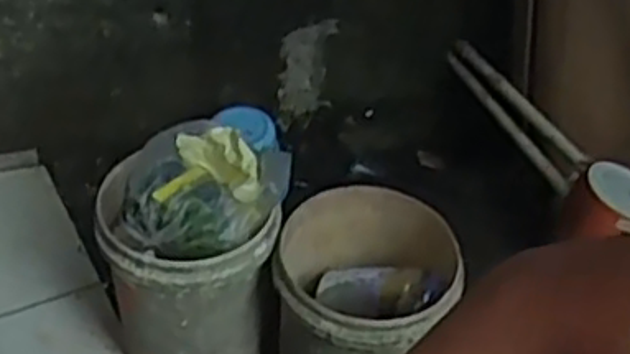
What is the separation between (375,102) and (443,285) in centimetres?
99.2

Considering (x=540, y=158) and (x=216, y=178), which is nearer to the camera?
(x=216, y=178)

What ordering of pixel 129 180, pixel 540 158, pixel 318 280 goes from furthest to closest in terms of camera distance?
pixel 540 158, pixel 318 280, pixel 129 180

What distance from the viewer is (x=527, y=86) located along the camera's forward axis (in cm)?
248.6

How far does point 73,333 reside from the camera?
6.189 ft

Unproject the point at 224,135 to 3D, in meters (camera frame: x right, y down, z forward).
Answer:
(-0.152, -0.069, 1.568)

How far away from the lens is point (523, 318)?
409 mm

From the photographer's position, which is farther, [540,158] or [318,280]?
[540,158]

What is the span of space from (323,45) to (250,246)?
97.0 cm

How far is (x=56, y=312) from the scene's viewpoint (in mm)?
1913

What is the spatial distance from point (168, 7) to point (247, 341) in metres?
0.848

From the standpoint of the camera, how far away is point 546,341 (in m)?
0.399

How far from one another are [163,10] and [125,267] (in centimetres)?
81.7

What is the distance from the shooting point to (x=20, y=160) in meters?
2.283

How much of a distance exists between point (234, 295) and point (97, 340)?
36.6 centimetres

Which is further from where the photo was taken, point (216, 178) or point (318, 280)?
point (318, 280)

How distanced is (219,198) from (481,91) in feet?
3.809

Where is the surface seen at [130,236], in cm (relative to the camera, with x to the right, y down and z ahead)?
(-30.9, 9.9, 156.4)

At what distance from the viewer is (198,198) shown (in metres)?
1.544

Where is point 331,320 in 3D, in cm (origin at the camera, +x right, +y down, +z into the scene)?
(2.7, 23.6, 155.2)

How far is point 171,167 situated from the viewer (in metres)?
1.565

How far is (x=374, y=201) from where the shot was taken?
1734 millimetres

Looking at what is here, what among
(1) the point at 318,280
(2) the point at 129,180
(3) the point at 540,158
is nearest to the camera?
(2) the point at 129,180
